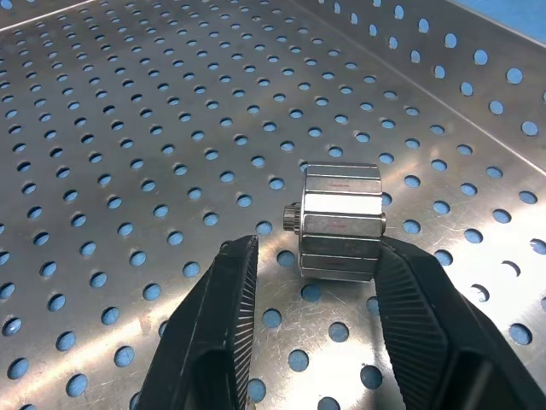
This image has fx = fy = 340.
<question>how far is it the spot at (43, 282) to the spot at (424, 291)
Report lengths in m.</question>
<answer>Measured point to point, the spot at (43, 282) and the spot at (424, 291) are 0.136 m apart.</answer>
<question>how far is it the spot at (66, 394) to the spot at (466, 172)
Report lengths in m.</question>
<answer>Measured point to point, the spot at (66, 394) and the spot at (466, 172) are 0.175 m apart.</answer>
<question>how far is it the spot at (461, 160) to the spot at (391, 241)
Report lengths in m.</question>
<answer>Measured point to point, the spot at (461, 160) and the spot at (391, 241) are 0.084 m apart.</answer>
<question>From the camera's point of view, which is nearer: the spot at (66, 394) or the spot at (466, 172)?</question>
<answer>Of the spot at (66, 394) and the spot at (466, 172), the shallower in depth is the spot at (66, 394).</answer>
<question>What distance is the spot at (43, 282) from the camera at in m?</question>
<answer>The scene depth at the spot at (43, 282) is 0.131 m.</answer>
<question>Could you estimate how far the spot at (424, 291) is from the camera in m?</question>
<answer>The z-distance from the camera to the spot at (424, 291) is 0.068 m.</answer>
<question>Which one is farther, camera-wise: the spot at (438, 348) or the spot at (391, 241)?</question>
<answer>Between the spot at (438, 348) and the spot at (391, 241), the object deeper in the scene is the spot at (391, 241).</answer>
